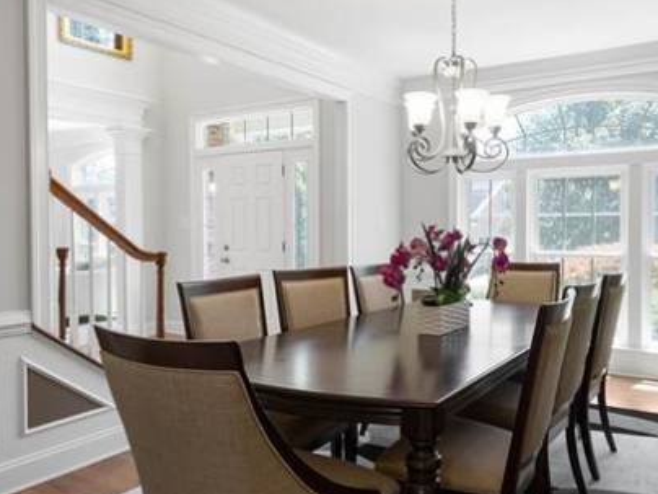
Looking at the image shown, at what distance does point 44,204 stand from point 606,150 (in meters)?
4.06

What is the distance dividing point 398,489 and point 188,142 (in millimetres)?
5608

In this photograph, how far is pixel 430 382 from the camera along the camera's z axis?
1795 mm

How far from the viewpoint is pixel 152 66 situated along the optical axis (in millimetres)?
6949

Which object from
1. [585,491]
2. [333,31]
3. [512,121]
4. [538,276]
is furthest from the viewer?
[512,121]

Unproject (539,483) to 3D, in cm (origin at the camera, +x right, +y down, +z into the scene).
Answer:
(78, 86, 212)

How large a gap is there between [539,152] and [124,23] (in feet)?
11.3

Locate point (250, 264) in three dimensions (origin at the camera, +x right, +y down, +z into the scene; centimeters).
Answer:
(-77, 18, 630)

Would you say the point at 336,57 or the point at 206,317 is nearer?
the point at 206,317

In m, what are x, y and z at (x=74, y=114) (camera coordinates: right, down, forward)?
(-2.47, -1.31, 6.27)

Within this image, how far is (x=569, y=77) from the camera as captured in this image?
4.82 m

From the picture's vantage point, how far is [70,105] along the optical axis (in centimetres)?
621

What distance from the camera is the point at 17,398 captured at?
9.99 feet

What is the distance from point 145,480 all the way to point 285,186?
175 inches

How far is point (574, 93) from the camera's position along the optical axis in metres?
4.83

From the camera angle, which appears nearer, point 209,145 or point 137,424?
point 137,424

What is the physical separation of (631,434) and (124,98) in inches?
229

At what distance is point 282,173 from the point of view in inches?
233

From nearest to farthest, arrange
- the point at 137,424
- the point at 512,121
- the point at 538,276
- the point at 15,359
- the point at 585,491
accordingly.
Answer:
1. the point at 137,424
2. the point at 585,491
3. the point at 15,359
4. the point at 538,276
5. the point at 512,121

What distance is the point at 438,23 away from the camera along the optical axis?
414 cm

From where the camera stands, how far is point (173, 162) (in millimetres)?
6974

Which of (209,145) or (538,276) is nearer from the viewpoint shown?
(538,276)

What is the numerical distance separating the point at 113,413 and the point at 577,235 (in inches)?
146
